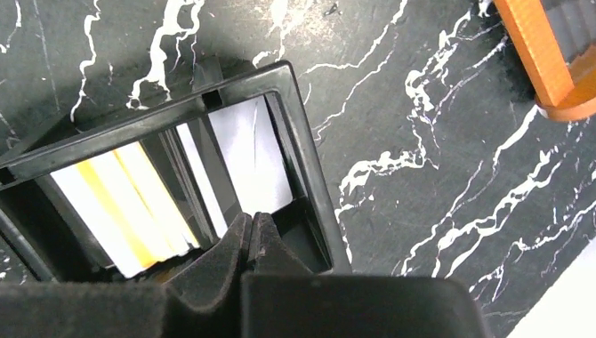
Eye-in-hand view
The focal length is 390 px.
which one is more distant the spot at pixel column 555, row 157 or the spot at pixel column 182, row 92 the spot at pixel column 555, row 157
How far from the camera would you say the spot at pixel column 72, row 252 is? About 21.7 centimetres from the camera.
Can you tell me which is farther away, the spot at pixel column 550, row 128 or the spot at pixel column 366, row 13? The farther one is the spot at pixel column 550, row 128.
